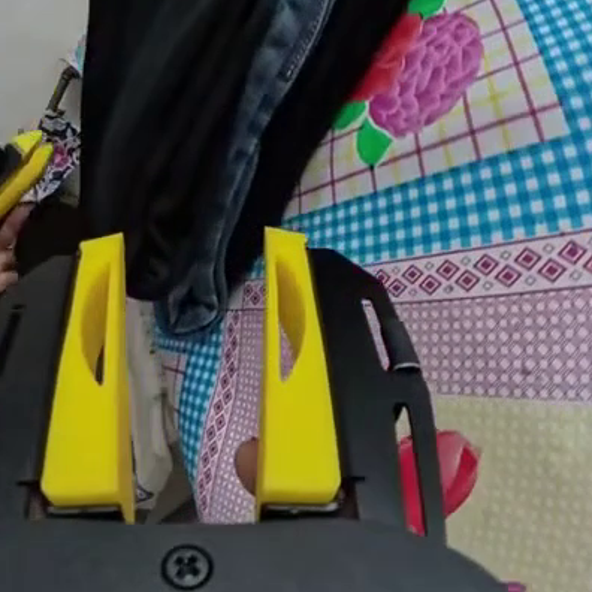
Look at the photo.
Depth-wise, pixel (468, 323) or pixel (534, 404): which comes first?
pixel (534, 404)
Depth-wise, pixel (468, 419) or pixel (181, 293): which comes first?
pixel (468, 419)
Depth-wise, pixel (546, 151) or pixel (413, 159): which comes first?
pixel (546, 151)
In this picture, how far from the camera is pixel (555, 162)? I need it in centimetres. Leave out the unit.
15.4
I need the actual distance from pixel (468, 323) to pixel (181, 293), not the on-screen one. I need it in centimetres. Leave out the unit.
18.4
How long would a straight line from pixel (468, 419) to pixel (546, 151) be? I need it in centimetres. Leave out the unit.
11.0
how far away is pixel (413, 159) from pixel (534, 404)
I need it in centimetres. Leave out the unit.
12.7
